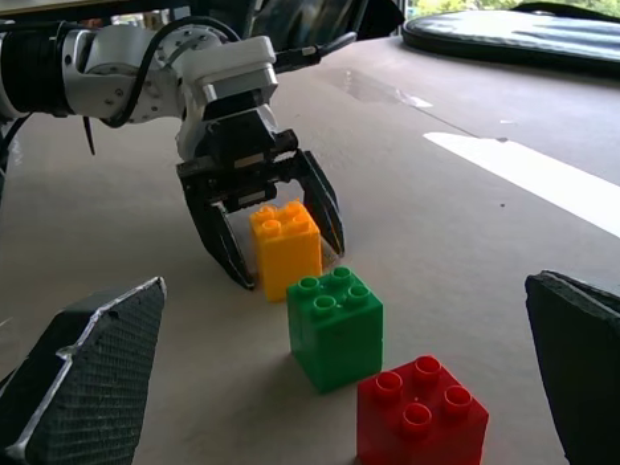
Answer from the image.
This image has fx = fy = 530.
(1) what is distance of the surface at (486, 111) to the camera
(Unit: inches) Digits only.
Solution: 20.4
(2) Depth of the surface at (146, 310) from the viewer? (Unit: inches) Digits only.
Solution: 3.6
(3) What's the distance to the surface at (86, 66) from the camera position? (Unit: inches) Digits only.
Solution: 13.6
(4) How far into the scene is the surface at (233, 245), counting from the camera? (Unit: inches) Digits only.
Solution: 11.6
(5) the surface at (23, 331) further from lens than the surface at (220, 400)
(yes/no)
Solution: yes
